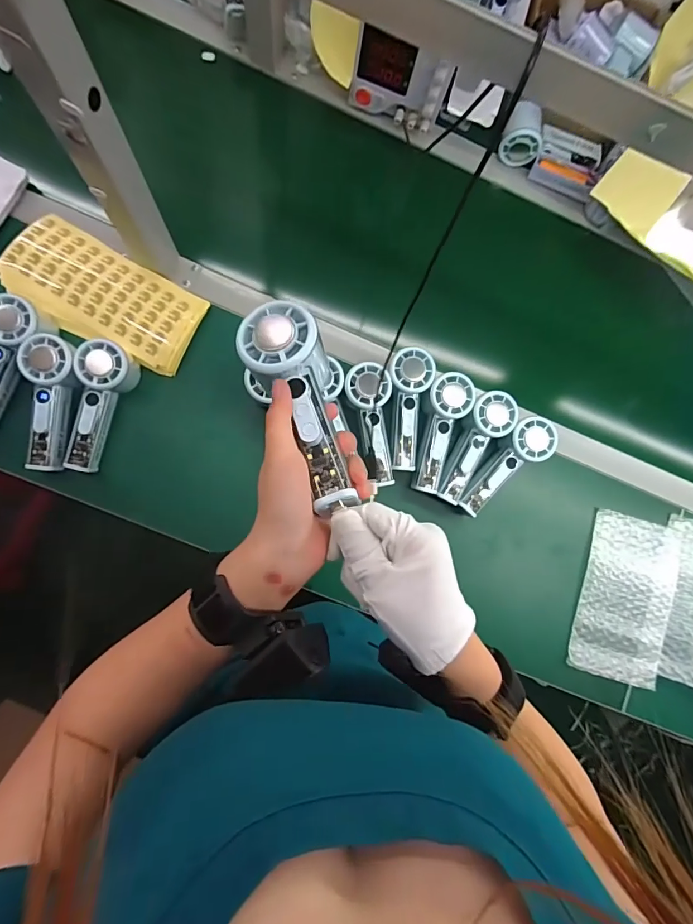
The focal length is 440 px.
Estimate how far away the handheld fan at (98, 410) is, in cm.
51.4
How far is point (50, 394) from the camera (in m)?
0.49
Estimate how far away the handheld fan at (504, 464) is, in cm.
56.2
